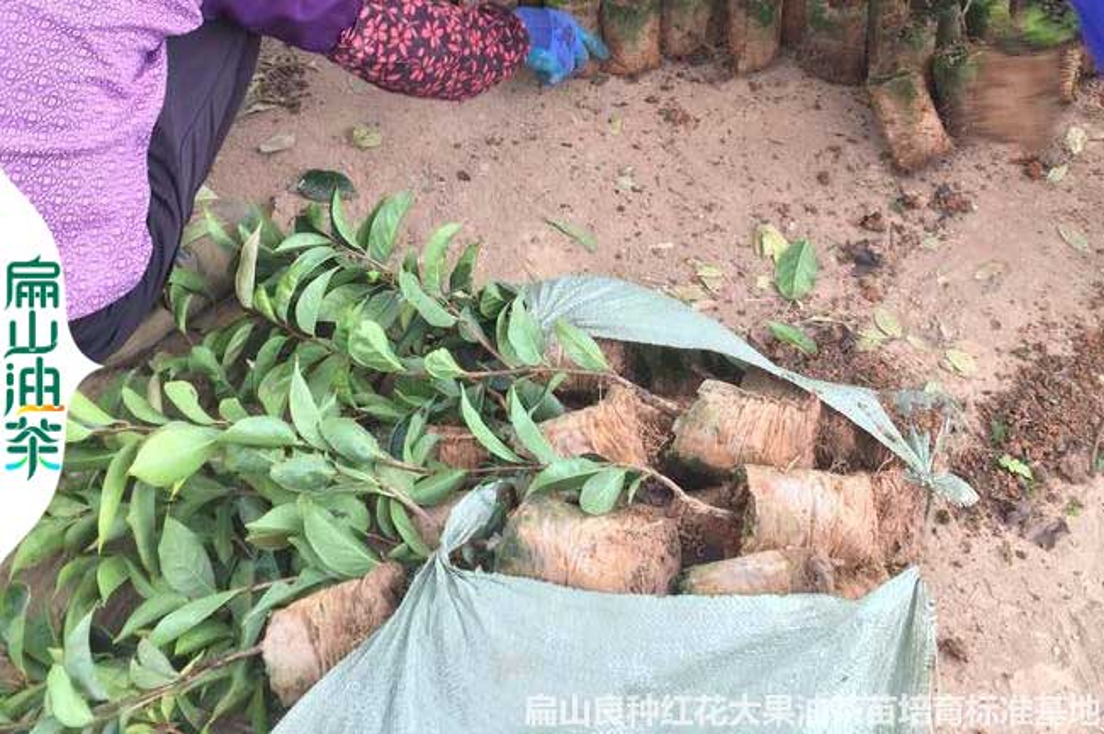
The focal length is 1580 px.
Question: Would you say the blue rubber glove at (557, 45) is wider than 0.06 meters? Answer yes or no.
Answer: Yes

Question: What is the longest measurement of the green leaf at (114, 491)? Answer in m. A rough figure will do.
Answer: In real life, the green leaf at (114, 491) is about 0.1 meters long.

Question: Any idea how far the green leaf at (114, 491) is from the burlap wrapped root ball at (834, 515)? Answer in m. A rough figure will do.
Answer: The burlap wrapped root ball at (834, 515) lies at a distance from the green leaf at (114, 491) of about 0.6 meters.

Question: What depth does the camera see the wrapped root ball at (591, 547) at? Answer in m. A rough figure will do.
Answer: The wrapped root ball at (591, 547) lies at roughly 1.3 meters from the camera.

